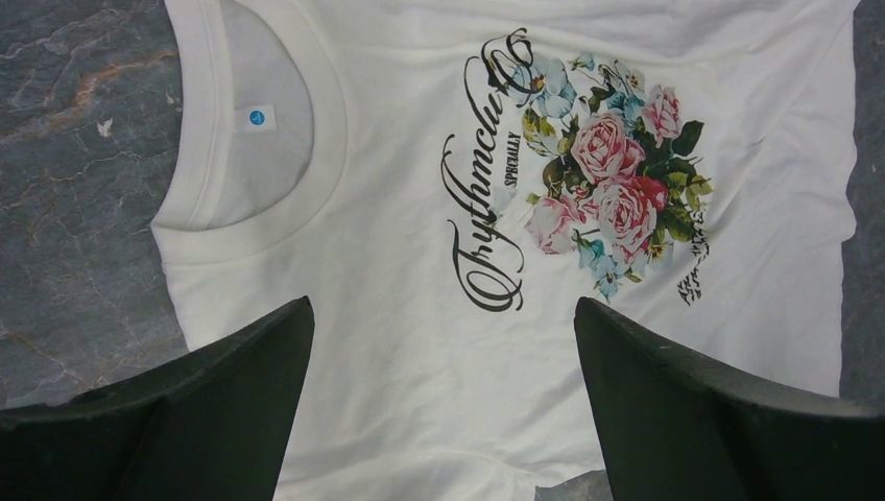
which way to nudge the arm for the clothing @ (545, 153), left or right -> The lateral correction needed for the clothing @ (545, 153) is to the right.
